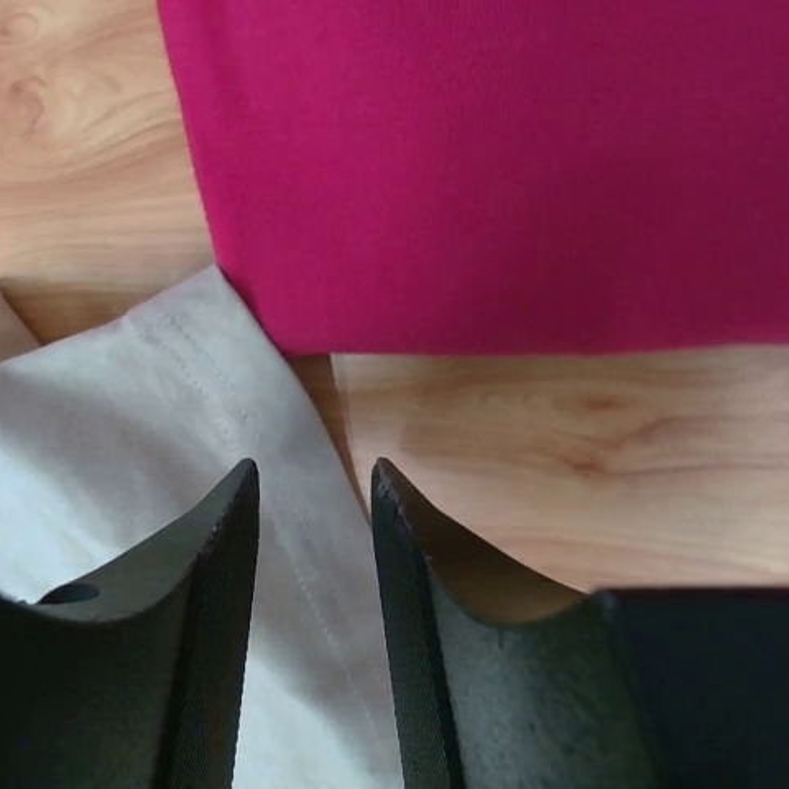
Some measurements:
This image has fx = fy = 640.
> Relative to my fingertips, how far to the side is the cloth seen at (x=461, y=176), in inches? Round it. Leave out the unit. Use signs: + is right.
1
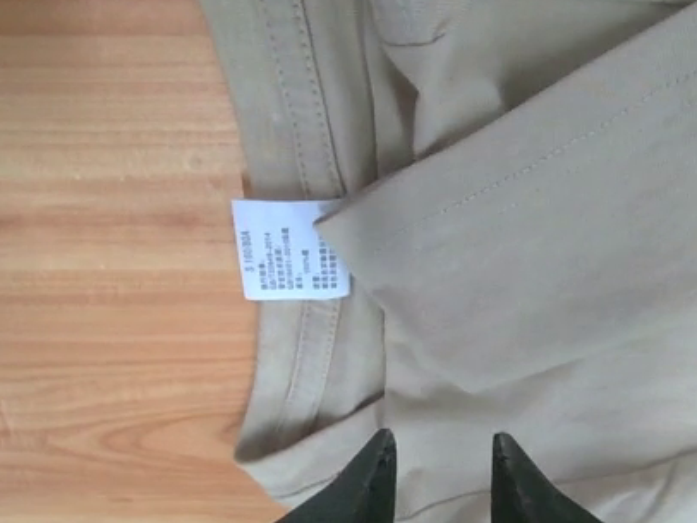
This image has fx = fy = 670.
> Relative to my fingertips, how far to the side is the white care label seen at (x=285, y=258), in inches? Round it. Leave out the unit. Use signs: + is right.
-2
